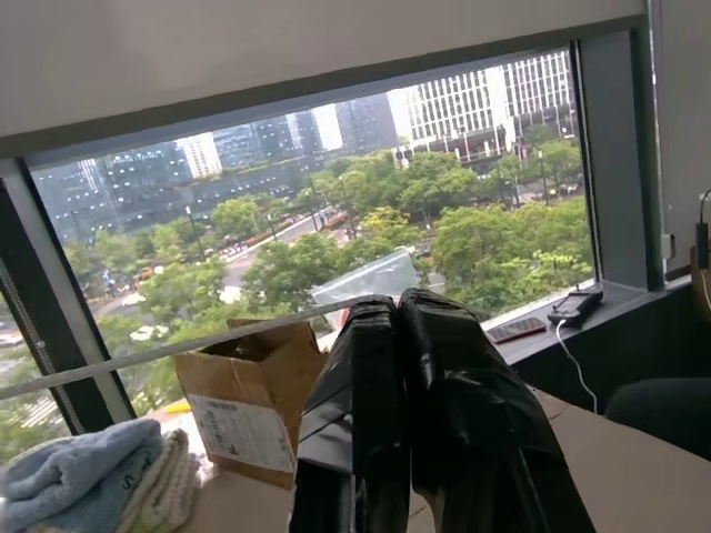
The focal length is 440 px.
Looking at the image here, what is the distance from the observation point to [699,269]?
3.013ft

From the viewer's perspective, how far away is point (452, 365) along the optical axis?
0.064 metres

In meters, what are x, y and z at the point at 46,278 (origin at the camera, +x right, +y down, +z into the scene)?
(-0.389, 0.014, 0.555)

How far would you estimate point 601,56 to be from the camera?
886 mm

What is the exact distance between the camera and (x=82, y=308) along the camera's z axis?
0.619 meters

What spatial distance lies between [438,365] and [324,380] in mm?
18

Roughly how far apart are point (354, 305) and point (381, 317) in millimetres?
11

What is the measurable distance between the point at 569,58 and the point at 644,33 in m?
0.155

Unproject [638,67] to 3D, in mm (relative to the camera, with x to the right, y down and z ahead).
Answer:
(571, -396, 855)

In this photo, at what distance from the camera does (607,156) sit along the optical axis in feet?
3.138

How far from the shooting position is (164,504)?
365 millimetres

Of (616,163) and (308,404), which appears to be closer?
(308,404)

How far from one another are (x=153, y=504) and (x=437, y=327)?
0.389 m

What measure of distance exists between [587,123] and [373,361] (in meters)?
1.101

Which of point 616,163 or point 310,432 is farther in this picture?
point 616,163

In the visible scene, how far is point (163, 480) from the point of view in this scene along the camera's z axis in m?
0.382

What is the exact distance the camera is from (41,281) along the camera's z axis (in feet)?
1.806

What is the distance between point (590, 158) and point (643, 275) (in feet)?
0.947

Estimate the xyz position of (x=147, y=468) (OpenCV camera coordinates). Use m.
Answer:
(-0.179, 0.178, 0.384)

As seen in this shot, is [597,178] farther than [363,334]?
Yes

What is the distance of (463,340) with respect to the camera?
6.9 cm
